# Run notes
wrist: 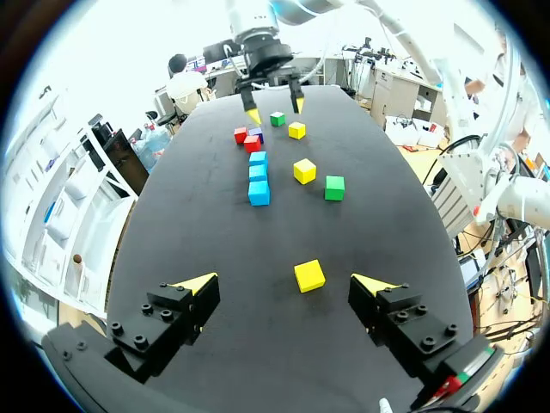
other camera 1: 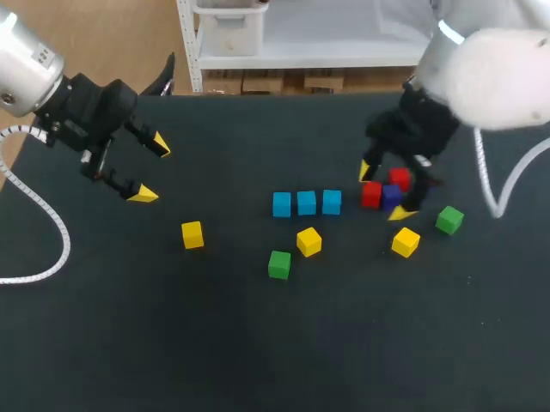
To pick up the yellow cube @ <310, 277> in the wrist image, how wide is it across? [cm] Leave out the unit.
3.2

